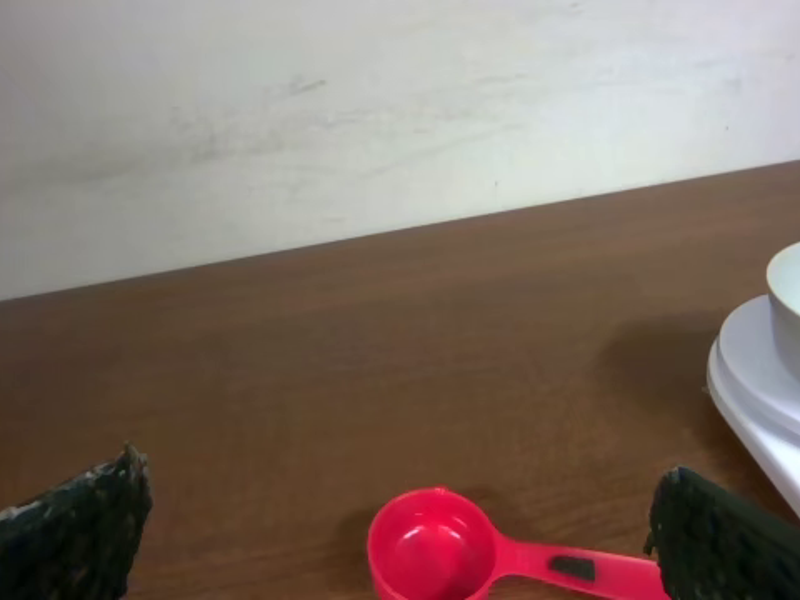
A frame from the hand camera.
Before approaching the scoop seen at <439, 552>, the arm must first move 0.015 m right and 0.150 m down.
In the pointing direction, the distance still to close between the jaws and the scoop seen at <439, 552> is 0.109 m.
